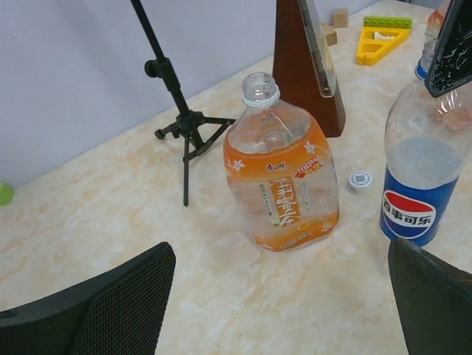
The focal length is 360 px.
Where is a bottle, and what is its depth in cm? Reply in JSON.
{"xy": [279, 166], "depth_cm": 31.5}
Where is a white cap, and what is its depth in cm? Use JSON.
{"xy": [360, 179], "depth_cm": 46.1}
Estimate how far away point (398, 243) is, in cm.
13.6
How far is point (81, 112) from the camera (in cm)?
59.3
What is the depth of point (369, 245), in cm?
40.2
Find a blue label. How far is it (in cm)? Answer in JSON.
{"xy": [412, 206], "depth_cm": 28.5}
